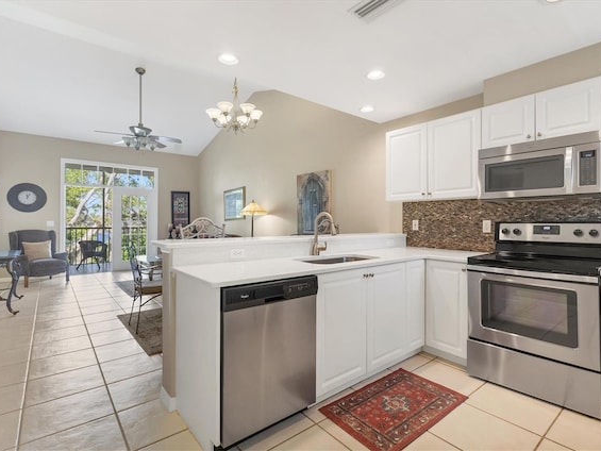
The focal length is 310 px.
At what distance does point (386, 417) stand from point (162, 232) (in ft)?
26.0

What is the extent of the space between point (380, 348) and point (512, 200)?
1.76m

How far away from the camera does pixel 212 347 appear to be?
159cm

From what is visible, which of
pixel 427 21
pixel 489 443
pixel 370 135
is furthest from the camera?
pixel 370 135

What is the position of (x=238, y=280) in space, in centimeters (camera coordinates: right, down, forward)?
(-32, 28, 161)

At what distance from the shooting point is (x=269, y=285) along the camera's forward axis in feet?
5.64

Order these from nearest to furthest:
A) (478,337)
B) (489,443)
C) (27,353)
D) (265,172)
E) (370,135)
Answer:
(489,443) < (478,337) < (27,353) < (370,135) < (265,172)

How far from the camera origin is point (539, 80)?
8.08ft

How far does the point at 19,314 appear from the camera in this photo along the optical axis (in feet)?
13.3

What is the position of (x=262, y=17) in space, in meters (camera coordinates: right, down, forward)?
(-0.24, -1.31, 1.97)

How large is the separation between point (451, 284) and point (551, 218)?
3.25ft

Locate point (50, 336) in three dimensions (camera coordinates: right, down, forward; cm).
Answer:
(-259, 115, 330)

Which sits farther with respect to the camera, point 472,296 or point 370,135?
point 370,135

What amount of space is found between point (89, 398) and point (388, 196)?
309cm

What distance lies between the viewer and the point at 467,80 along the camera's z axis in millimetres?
2760

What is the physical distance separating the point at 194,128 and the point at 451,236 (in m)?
6.65

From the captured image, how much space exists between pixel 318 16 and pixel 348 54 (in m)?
0.49

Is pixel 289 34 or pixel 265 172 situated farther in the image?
pixel 265 172

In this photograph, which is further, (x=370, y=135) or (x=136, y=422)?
(x=370, y=135)

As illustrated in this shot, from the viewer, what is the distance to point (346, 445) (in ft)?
5.55

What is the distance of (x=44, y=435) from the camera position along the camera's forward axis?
1.80 meters

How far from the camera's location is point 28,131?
6.74 meters

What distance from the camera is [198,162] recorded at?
916cm
